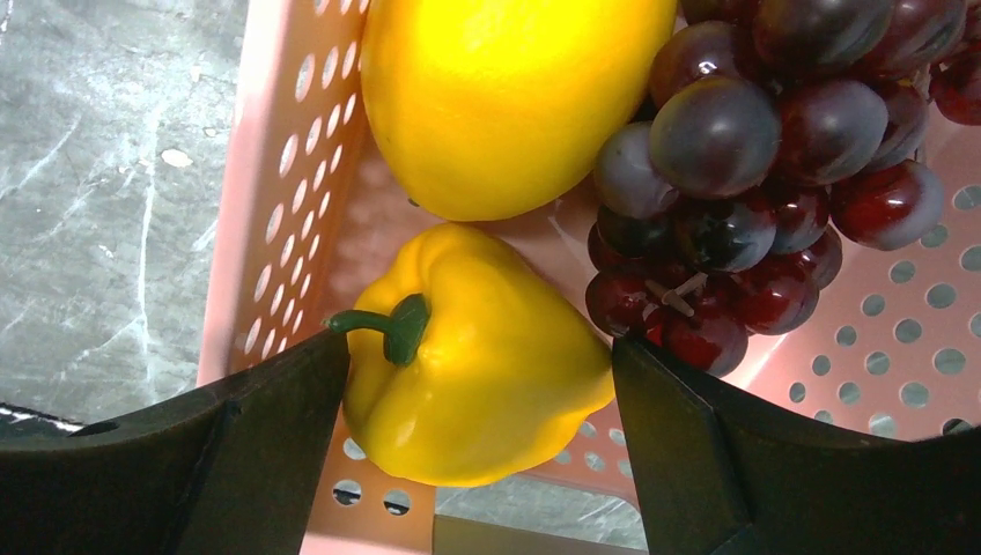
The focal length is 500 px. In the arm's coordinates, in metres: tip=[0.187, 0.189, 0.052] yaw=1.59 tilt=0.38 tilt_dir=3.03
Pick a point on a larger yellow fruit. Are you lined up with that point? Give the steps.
Larger yellow fruit: pixel (506, 80)
Going straight down, the gripper lands at: (480, 338)
Offset right in the image ≈ 0.005 m
Offset up in the image ≈ 0.075 m
Image right, in the arm's axes = (cos(yaw), sin(yaw)) = (cos(1.59), sin(1.59)) = (-0.019, 1.000)
Image up, in the arm's axes = (-sin(yaw), cos(yaw)) = (-1.000, -0.019)
Move = offset right × image right + offset up × image up = 0.005 × (-0.019, 1.000) + 0.075 × (-1.000, -0.019) = (-0.075, 0.004) m
Target = tip + move = (0.187, 0.189) + (-0.075, 0.004) = (0.112, 0.193) m
Distance to move = √((-0.075)² + 0.004²) = 0.075 m
Lined up (within 0.02 m)? 0.075 ≥ 0.02, so no
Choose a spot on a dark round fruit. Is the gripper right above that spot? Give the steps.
Dark round fruit: pixel (716, 124)
Going straight down, the gripper lands at: (480, 338)
Offset right in the image ≈ 0.037 m
Offset up in the image ≈ 0.071 m
Image right, in the arm's axes = (cos(yaw), sin(yaw)) = (cos(1.59), sin(1.59)) = (-0.019, 1.000)
Image up, in the arm's axes = (-sin(yaw), cos(yaw)) = (-1.000, -0.019)
Move = offset right × image right + offset up × image up = 0.037 × (-0.019, 1.000) + 0.071 × (-1.000, -0.019) = (-0.072, 0.036) m
Target = tip + move = (0.187, 0.189) + (-0.072, 0.036) = (0.115, 0.225) m
Distance to move = √((-0.072)² + 0.036²) = 0.080 m
Lined up (within 0.02 m)? 0.080 ≥ 0.02, so no
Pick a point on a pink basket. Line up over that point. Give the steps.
Pink basket: pixel (867, 370)
Going straight down, the gripper lands at: (480, 338)
Offset right in the image ≈ 0.138 m
Offset up in the image ≈ -0.029 m
Image right, in the arm's axes = (cos(yaw), sin(yaw)) = (cos(1.59), sin(1.59)) = (-0.019, 1.000)
Image up, in the arm's axes = (-sin(yaw), cos(yaw)) = (-1.000, -0.019)
Move = offset right × image right + offset up × image up = 0.138 × (-0.019, 1.000) + (-0.029) × (-1.000, -0.019) = (0.026, 0.139) m
Target = tip + move = (0.187, 0.189) + (0.026, 0.139) = (0.213, 0.328) m
Distance to move = √(0.026² + 0.139²) = 0.141 m
Lined up to begin with (within 0.02 m)? 0.141 ≥ 0.02, so no
